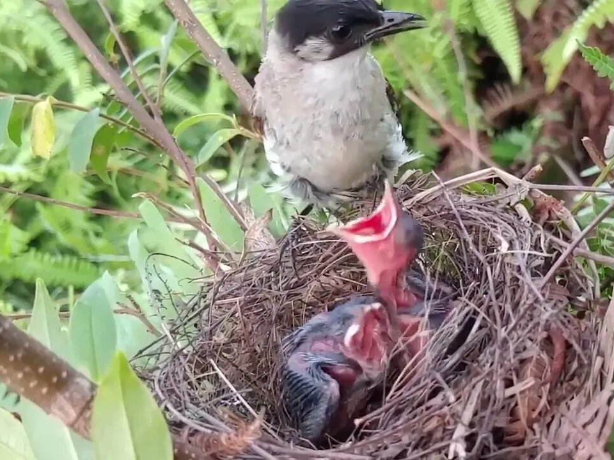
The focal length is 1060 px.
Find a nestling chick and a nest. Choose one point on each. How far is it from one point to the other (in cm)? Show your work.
Nestling chick: pixel (393, 270), depth ≈ 30.0 cm
Nest: pixel (458, 389), depth ≈ 25.4 cm
Offset across the image ≈ 3.1 cm
Depth offset = 30.0 − 25.4 = 4.6 cm
Distance = √(offset across the image² + depth offset²) = √(3.1² + 4.6²) = 5.5 cm
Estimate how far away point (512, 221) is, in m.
0.288
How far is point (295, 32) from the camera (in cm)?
34.1
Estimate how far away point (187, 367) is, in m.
0.296
